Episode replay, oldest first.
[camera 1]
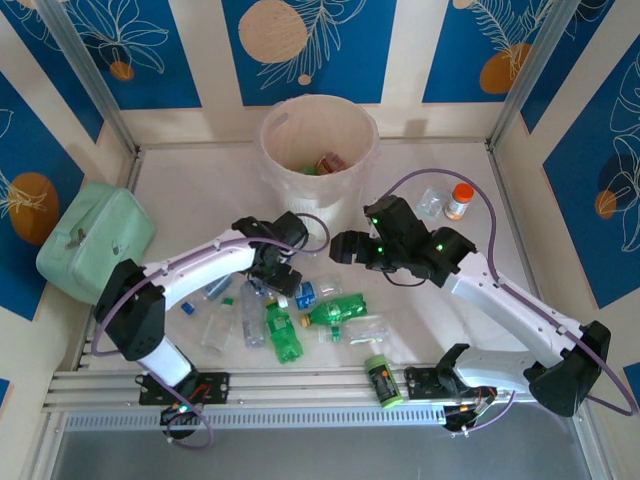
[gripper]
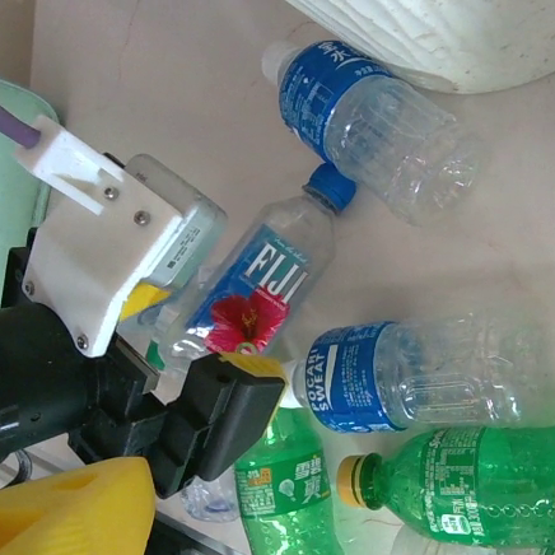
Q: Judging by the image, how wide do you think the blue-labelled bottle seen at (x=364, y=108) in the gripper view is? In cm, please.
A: ~5.7 centimetres.
